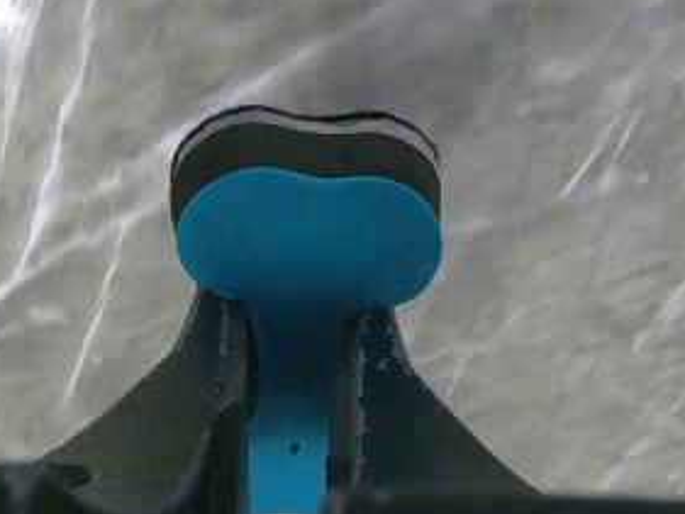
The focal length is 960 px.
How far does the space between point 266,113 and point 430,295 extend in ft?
0.446

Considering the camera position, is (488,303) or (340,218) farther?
(488,303)

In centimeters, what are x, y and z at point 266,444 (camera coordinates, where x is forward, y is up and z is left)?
(14.7, -2.8, 1.1)

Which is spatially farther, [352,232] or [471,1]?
[471,1]

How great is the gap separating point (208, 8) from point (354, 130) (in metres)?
0.091

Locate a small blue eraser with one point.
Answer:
(308, 225)

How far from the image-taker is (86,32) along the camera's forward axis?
0.660ft

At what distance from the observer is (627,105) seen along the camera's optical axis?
238 mm

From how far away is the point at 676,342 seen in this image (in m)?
0.287

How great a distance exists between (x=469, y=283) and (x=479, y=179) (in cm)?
3.2

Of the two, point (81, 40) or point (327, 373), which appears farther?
point (81, 40)

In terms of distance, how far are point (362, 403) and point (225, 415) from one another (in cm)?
1.5

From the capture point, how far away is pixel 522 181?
244 mm

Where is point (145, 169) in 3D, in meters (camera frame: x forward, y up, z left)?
(0.222, 0.021, 0.046)

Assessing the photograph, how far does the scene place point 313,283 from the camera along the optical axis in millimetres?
126

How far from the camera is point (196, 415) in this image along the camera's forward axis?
92 mm

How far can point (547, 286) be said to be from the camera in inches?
10.43

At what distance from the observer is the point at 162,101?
213 millimetres
